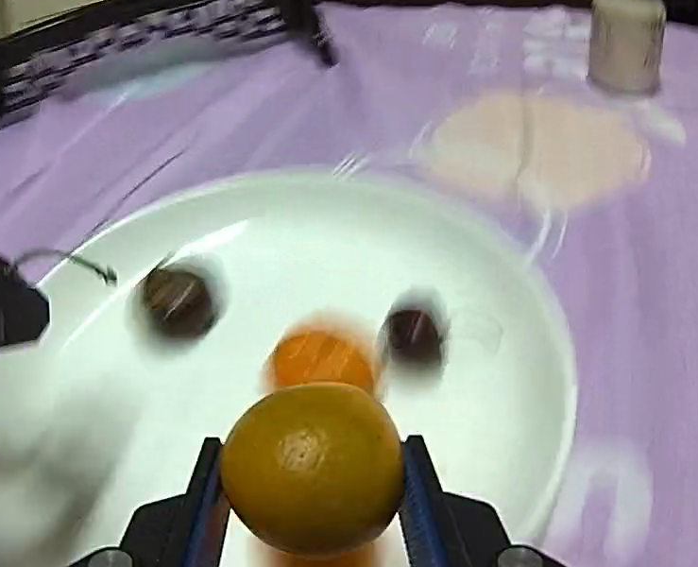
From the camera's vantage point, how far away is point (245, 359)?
0.260 metres

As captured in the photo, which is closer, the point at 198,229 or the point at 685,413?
the point at 685,413

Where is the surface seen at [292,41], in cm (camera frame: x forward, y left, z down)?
(58.5, 5.8, -26.1)

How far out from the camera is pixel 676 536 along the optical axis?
178mm

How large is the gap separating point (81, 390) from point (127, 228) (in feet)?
0.308

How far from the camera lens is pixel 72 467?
0.731 ft

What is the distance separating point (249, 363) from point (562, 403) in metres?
0.137

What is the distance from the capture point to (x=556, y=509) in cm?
19.6

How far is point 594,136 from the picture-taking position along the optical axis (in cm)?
37.9

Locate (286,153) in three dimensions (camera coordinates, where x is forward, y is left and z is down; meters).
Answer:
(0.403, 0.043, -0.092)

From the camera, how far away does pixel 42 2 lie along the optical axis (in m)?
1.206

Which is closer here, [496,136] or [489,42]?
[496,136]

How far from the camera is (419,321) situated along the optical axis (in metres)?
0.233

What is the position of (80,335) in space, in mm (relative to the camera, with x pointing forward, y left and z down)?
(272, 136, 25)

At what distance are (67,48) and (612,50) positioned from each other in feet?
1.694

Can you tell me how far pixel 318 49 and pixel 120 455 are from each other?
42.2cm

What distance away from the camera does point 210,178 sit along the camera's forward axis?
1.271 feet

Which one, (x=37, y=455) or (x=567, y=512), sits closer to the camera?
(x=567, y=512)

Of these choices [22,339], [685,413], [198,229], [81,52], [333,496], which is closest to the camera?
[333,496]

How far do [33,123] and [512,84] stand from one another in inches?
18.71

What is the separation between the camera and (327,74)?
506 mm

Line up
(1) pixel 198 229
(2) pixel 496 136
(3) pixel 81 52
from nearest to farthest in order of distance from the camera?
1. (1) pixel 198 229
2. (2) pixel 496 136
3. (3) pixel 81 52
